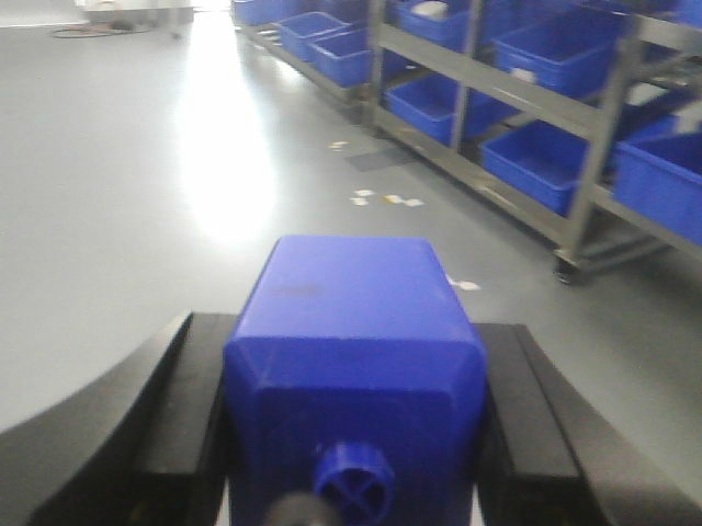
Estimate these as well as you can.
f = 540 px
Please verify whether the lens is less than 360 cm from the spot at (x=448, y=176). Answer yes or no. Yes.
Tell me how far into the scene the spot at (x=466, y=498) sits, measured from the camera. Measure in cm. 9.0 cm.
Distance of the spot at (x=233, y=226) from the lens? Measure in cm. 204.4 cm.
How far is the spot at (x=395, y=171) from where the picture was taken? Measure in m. 2.442 m.
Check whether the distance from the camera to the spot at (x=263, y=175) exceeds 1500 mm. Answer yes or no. Yes.
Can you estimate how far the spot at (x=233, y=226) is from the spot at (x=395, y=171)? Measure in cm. 80.8 cm.
